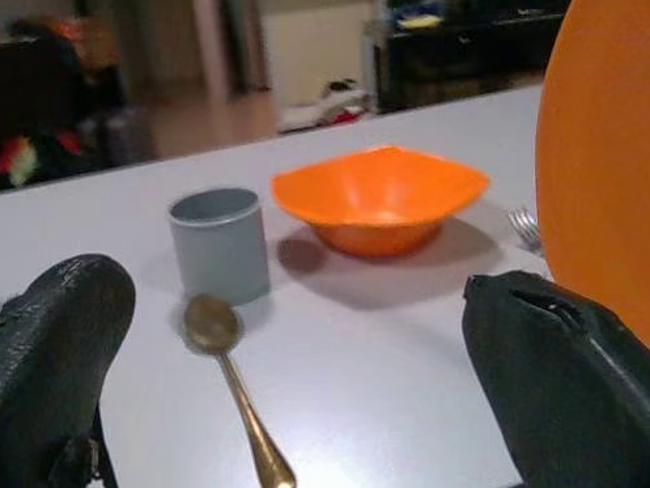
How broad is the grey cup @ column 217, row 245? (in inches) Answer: 2.9 in
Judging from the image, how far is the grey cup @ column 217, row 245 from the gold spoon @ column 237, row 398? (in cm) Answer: 12.4 cm
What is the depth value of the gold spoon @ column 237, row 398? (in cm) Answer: 34.5 cm
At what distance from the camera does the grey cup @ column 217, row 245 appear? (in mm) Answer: 418 mm
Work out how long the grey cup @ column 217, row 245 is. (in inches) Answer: 4.1 in
